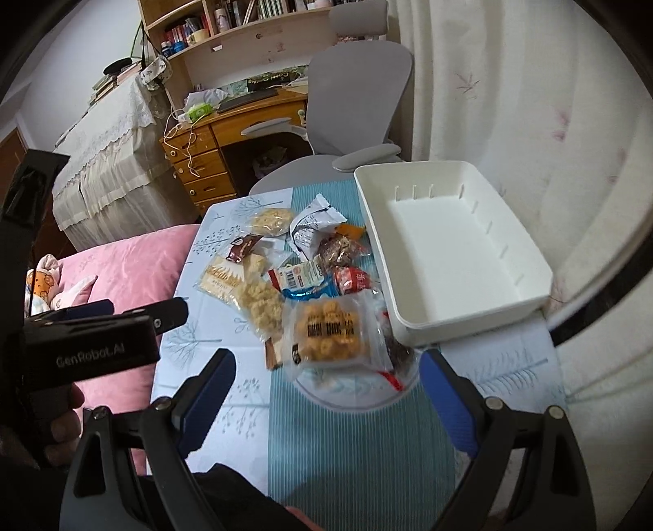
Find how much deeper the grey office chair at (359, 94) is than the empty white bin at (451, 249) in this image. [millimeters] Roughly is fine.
278
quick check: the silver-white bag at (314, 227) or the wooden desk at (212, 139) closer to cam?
silver-white bag
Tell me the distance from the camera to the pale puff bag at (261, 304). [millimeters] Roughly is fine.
335
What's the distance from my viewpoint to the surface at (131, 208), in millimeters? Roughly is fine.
1241
